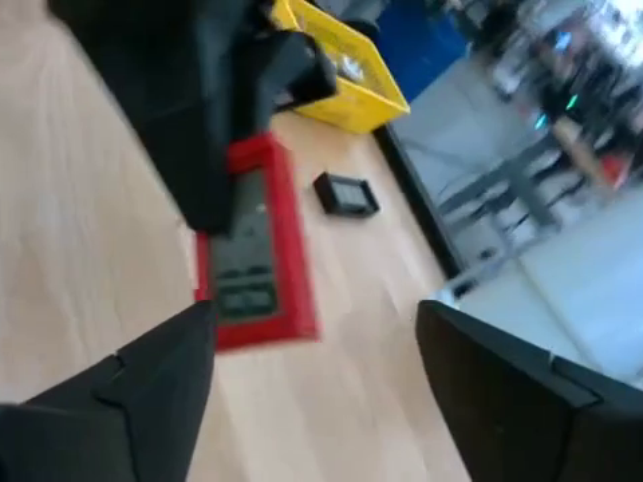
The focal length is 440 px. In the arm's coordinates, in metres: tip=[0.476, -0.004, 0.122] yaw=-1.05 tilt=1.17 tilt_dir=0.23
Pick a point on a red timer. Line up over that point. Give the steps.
Red timer: at (252, 265)
Spot straight below the gripper: (305, 324)
Error right in the image ≈ -0.013 m
Error up in the image ≈ 0.017 m
Image right, in the arm's axes = (cos(yaw), sin(yaw)) = (cos(-1.05), sin(-1.05)) = (0.498, -0.867)
Image up, in the arm's axes = (-sin(yaw), cos(yaw)) = (0.867, 0.498)
Move = error right × image right + error up × image up = -0.013 × (0.498, -0.867) + 0.017 × (0.867, 0.498) = (0.008, 0.020) m
Target = tip + move = (0.476, -0.004) + (0.008, 0.020) = (0.484, 0.016) m
Distance to move = √(0.008² + 0.020²) = 0.022 m
Lined up to begin with (within 0.02 m)? 0.022 ≥ 0.02, so no
